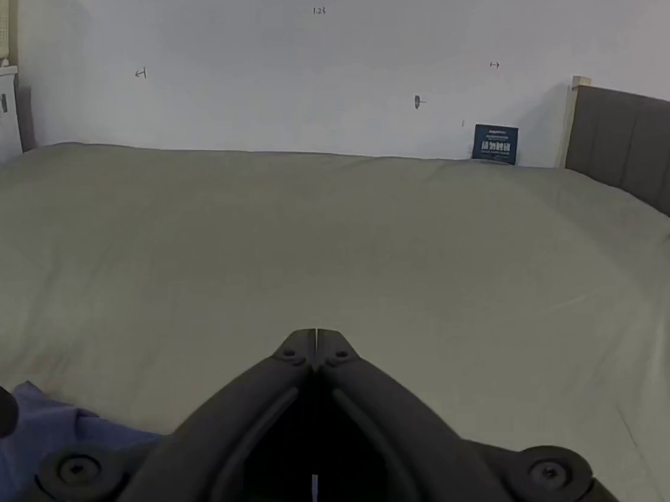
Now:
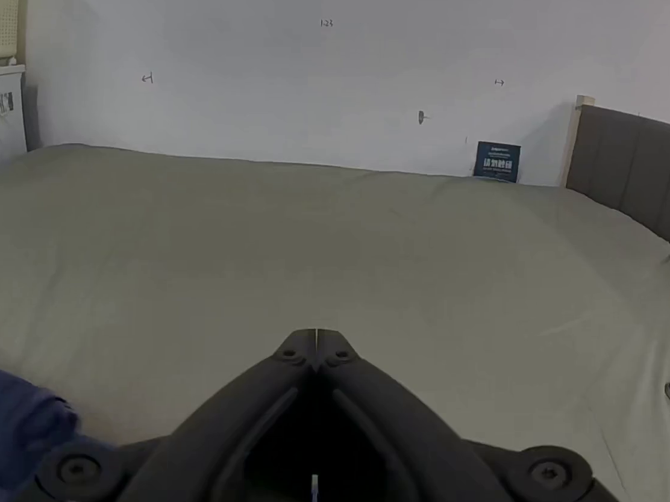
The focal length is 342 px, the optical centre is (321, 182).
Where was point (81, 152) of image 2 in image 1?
[76, 150]
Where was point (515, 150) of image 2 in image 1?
[513, 132]
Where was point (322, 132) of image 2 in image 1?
[318, 119]
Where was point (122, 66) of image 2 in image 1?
[115, 62]
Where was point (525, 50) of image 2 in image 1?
[520, 32]
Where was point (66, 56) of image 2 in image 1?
[58, 55]
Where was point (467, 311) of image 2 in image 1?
[474, 289]
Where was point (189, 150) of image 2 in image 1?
[185, 143]
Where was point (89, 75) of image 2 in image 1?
[82, 73]
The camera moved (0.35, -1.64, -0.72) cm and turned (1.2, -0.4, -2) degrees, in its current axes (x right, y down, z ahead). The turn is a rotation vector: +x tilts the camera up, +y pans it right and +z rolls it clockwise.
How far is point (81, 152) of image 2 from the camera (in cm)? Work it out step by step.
In image 1: (76, 150)
Lens distortion: too large to triangulate
Depth by eye ≈ 106.8 cm
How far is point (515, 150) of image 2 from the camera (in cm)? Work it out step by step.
In image 1: (513, 132)
Lens distortion: too large to triangulate
Depth by eye ≈ 111.6 cm
